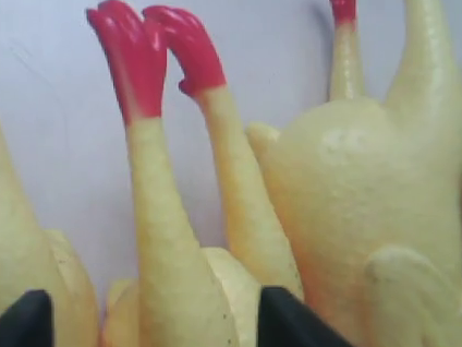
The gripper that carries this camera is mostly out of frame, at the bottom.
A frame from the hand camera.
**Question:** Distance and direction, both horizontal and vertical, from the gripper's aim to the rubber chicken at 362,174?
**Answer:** right 78 mm, up 5 mm

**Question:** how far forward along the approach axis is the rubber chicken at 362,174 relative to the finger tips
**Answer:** 92 mm

